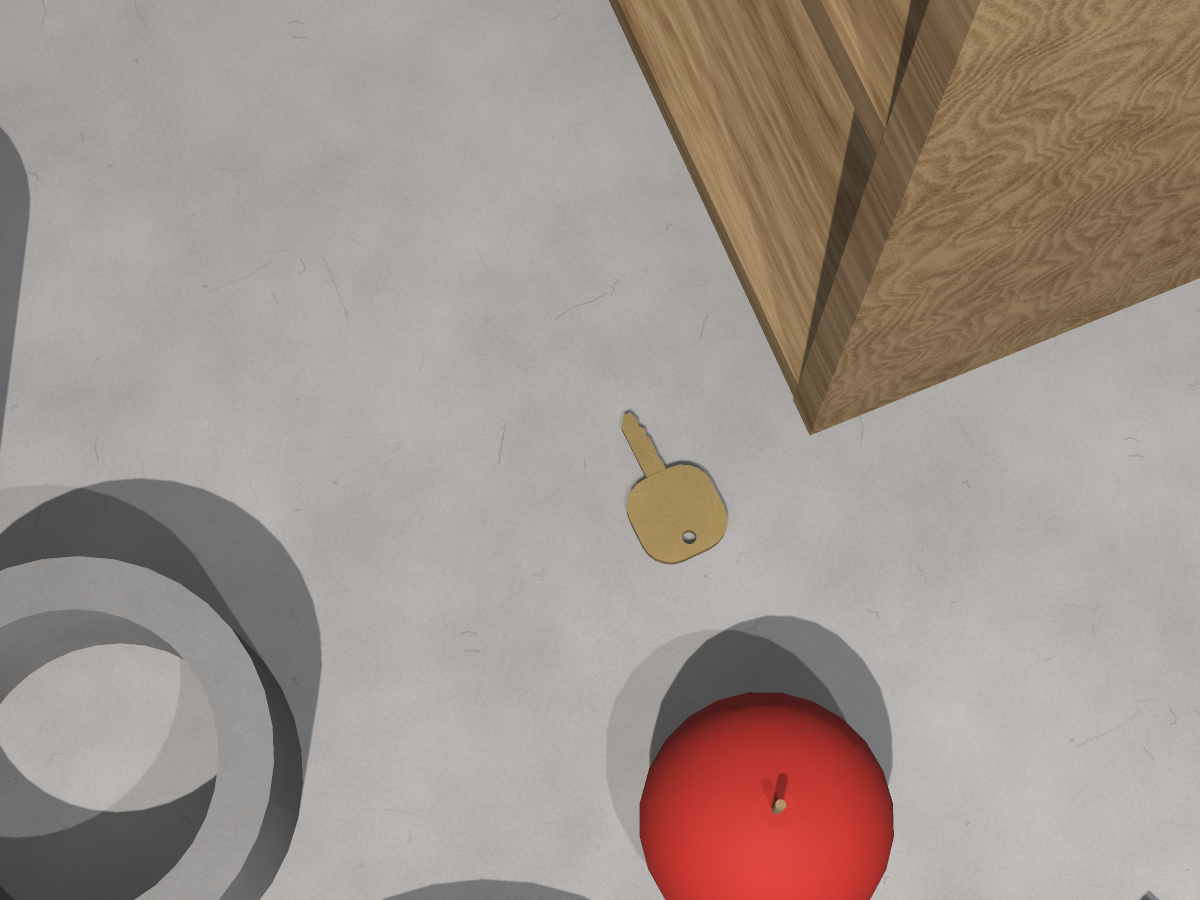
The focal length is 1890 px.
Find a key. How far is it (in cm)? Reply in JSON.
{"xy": [671, 503], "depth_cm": 52.4}
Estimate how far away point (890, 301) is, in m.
0.439
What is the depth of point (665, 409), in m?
0.535
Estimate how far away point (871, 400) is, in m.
0.523
